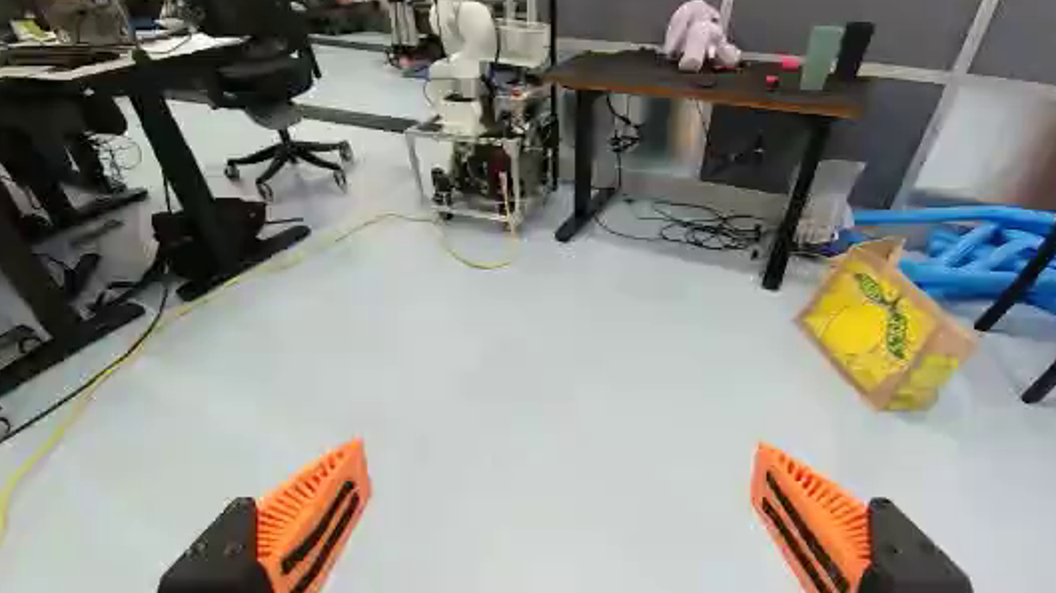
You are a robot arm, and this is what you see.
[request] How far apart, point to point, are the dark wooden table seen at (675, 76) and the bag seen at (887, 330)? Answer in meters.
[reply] Approximately 1.054 meters.
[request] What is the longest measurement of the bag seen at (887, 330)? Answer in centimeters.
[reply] Probably 45.3 centimeters.
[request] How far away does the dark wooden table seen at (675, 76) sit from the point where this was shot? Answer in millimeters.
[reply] The depth is 1604 millimeters.
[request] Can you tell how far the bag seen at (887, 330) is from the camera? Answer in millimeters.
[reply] 1314 millimeters from the camera.
